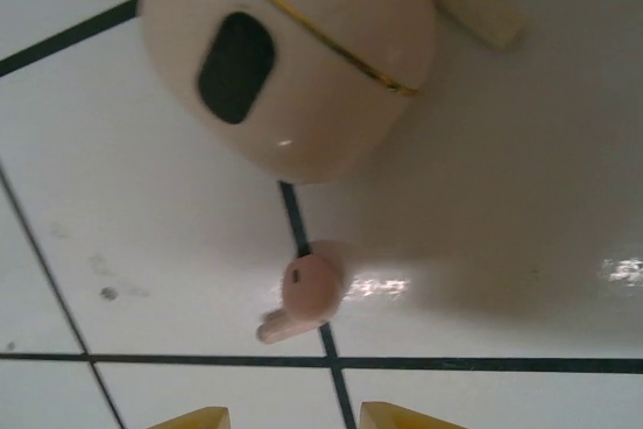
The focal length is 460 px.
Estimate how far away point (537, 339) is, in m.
0.10
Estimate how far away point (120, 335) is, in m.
0.16
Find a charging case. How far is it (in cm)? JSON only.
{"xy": [301, 68], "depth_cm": 7.5}
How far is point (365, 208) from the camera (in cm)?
10.6
